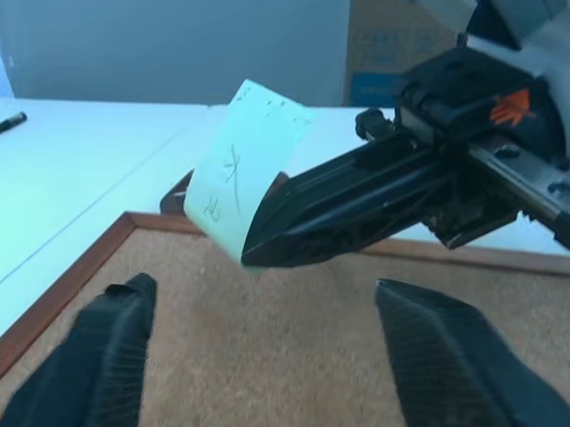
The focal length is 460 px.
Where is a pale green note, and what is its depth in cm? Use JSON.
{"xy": [262, 130], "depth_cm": 16.1}
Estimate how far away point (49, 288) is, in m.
0.262
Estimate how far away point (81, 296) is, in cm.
25.8
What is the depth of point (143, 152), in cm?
46.8
